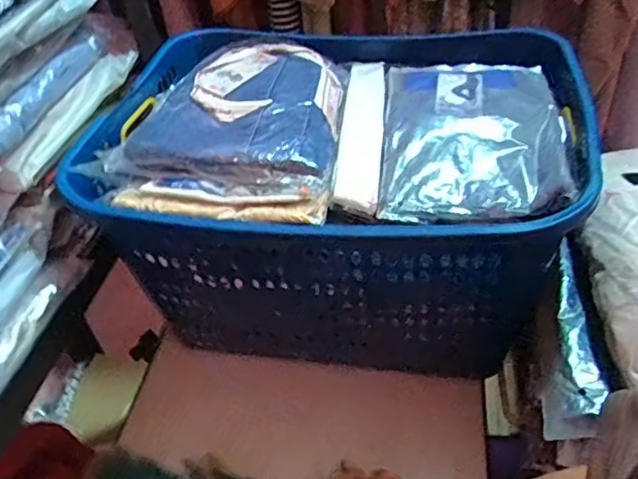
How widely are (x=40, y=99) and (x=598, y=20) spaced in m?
0.898

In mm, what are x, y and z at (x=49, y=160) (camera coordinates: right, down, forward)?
(-290, -85, 631)

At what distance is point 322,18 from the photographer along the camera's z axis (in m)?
1.099

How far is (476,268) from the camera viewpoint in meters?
0.575

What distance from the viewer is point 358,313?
26.44 inches

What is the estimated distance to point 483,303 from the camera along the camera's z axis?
2.081ft

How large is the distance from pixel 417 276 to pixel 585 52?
0.751m

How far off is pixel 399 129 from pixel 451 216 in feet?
0.418

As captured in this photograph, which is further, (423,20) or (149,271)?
(423,20)

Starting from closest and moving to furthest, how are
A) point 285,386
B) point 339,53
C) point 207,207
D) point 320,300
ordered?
point 207,207, point 320,300, point 285,386, point 339,53

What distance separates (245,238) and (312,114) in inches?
6.64

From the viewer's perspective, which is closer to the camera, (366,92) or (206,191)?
(206,191)

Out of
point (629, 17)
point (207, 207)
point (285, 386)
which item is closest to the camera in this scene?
point (207, 207)

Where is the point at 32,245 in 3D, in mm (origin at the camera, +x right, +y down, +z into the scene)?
(-309, 7, 633)

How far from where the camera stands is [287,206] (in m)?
0.572

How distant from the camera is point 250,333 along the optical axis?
74.4cm

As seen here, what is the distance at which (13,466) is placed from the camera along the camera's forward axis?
2.874 ft

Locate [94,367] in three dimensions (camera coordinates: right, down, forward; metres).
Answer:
(-0.513, 0.293, 1.341)

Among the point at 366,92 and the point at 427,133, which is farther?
the point at 366,92

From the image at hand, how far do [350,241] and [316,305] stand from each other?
0.138 metres

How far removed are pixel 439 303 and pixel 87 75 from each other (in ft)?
1.643

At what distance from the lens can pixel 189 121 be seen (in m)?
0.648

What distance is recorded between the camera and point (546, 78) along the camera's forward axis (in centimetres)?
74.4
